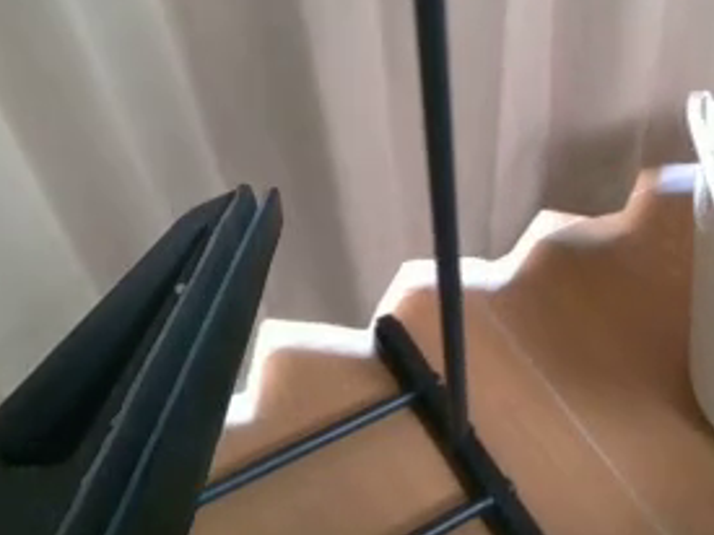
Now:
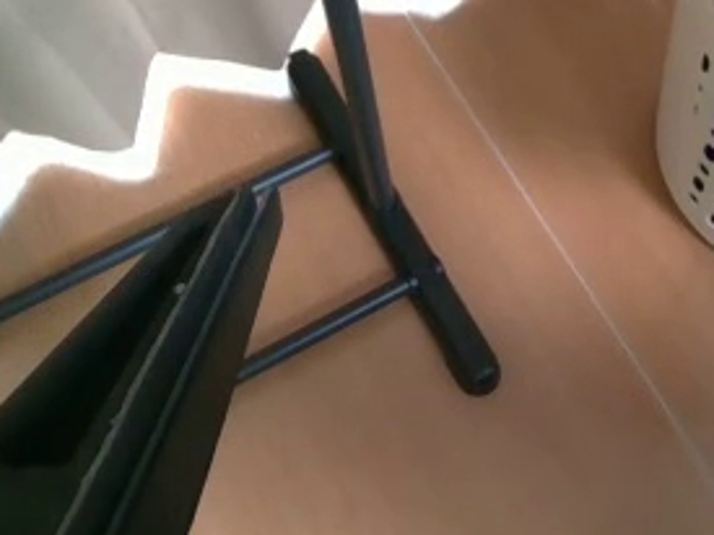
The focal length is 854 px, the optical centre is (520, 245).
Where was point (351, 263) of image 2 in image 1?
[430, 490]
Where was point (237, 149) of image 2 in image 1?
[329, 397]
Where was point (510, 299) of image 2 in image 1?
[573, 518]
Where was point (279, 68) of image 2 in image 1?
[367, 329]
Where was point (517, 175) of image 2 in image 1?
[572, 411]
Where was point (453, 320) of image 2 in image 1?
[524, 532]
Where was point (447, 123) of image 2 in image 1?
[508, 371]
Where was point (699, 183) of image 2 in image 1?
out of view
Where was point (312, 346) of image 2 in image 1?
out of view
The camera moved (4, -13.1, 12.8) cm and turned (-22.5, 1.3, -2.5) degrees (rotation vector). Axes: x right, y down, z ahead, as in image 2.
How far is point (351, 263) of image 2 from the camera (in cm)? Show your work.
Same point in image 1: (430, 490)
Lens distortion: small
Without the rotation = (430, 490) rotated by (22.5, -1.3, 2.5) degrees = (410, 144)
Shift in y = 144 - 263 = -119 px
Pixels from centre = 144 - 245 = -101 px
Depth = (focal length * move down - pixels from centre * move ahead) / shift = (854 * (-13.1) - (-101) * 12.8) / (-119) = (-11187.4 - (-1292.8)) / (-119) = -9894.6 / (-119) = 83.1 cm
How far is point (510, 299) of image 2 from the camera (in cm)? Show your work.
Same point in image 1: (573, 518)
Lens distortion: small
Without the rotation = (573, 518) rotated by (22.5, -1.3, 2.5) degrees = (547, 175)
Shift in y = 175 - 299 = -124 px
Pixels from centre = 175 - 245 = -70 px
Depth = (focal length * move down - pixels from centre * move ahead) / shift = (854 * (-13.1) - (-70) * 12.8) / (-124) = (-11187.4 - (-896)) / (-124) = -10291.4 / (-124) = 83.0 cm
